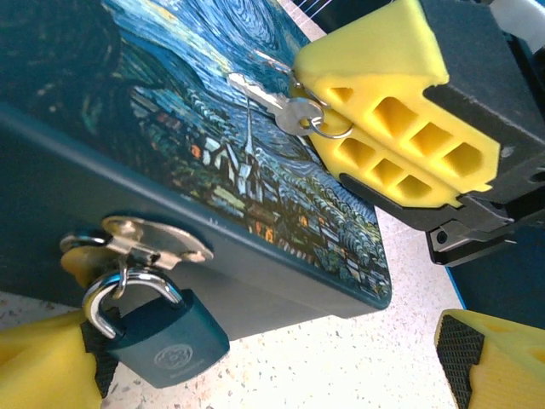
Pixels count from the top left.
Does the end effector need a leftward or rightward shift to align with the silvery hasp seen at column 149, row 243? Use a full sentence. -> Relative to the end effector, the silvery hasp seen at column 149, row 243 falls on the left.
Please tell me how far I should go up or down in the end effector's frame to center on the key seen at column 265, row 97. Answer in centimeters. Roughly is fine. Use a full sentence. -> For the arm to point straight at the key seen at column 265, row 97, its up/down shift in the tool frame is 6 cm up.
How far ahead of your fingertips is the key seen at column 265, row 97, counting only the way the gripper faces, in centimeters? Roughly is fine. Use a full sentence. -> The forward distance from the fingertips along the gripper's pointing direction to the key seen at column 265, row 97 is 3 cm.
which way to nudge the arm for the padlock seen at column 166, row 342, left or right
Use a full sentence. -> The side of the gripper that the padlock seen at column 166, row 342 is on is the left.
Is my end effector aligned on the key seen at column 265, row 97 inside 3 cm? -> No.
